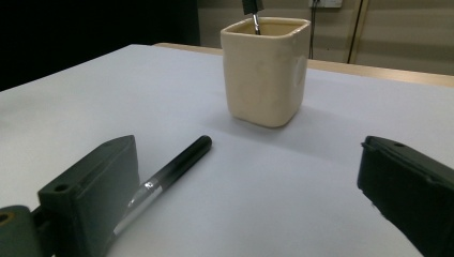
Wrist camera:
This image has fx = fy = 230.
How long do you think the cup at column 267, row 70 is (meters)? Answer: about 0.132 meters
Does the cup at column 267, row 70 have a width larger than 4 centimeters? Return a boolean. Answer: true
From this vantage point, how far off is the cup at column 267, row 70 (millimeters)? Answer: about 231 millimeters
